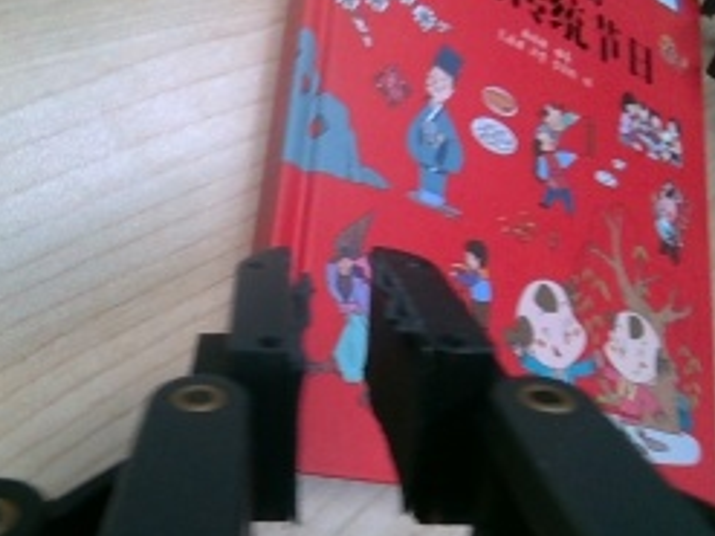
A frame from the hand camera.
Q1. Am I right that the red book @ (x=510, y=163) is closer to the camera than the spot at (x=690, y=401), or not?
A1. Yes

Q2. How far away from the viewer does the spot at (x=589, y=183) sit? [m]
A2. 0.212

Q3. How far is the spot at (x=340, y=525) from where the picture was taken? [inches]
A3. 6.0

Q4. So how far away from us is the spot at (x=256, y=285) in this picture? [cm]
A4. 9.2

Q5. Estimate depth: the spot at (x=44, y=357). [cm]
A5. 11.9

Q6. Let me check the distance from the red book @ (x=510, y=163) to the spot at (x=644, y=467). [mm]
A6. 138

